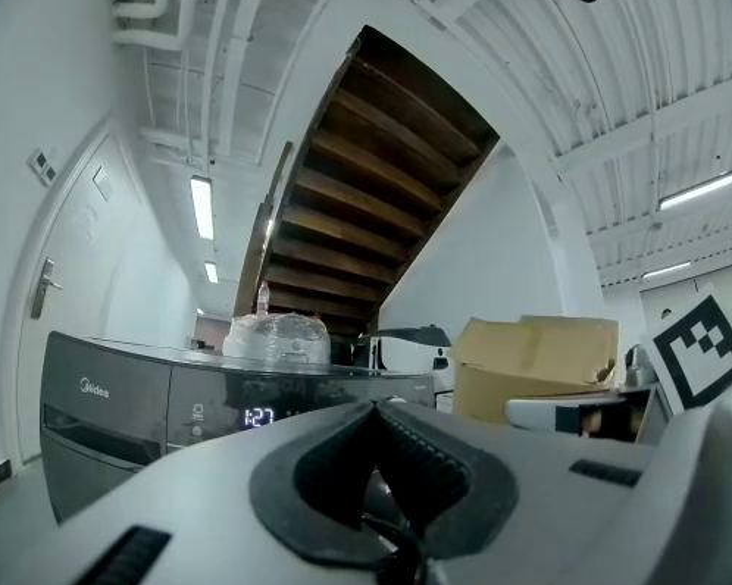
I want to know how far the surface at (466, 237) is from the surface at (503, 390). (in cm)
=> About 134.2 cm apart.
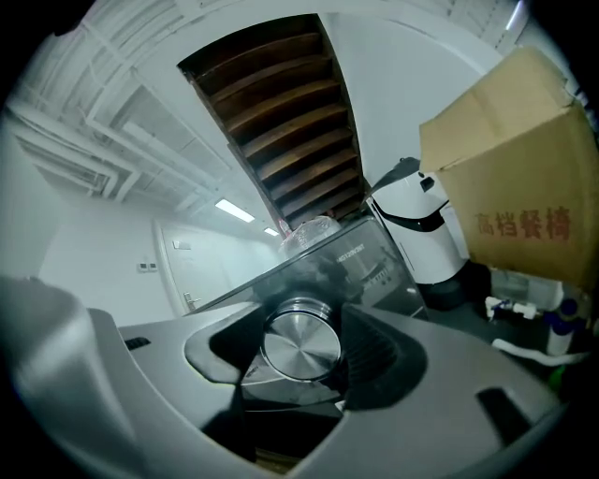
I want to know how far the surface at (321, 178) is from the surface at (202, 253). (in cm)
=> About 200.5 cm apart.
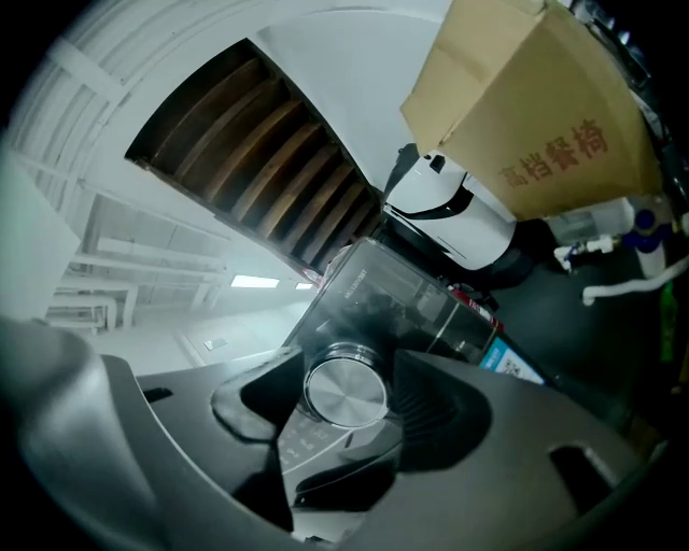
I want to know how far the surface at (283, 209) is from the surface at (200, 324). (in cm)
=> About 170.4 cm apart.
